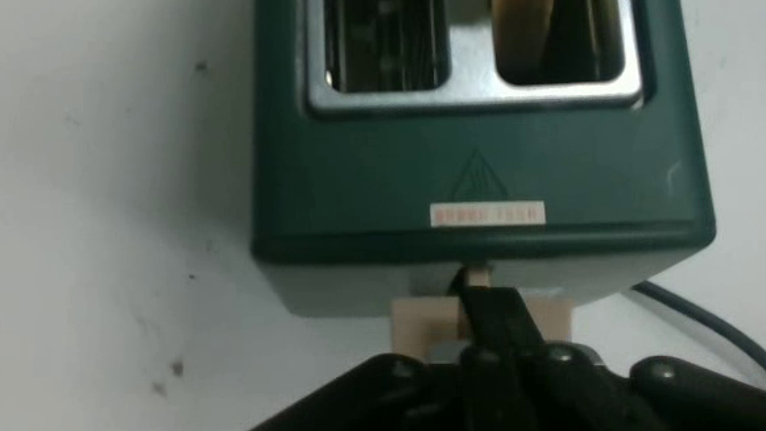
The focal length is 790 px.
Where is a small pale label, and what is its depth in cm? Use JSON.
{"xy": [488, 214], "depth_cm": 21.2}
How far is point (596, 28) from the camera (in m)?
0.237
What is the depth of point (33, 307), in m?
0.365
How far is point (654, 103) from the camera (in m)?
0.221
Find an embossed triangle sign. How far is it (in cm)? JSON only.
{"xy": [479, 178], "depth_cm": 21.4}
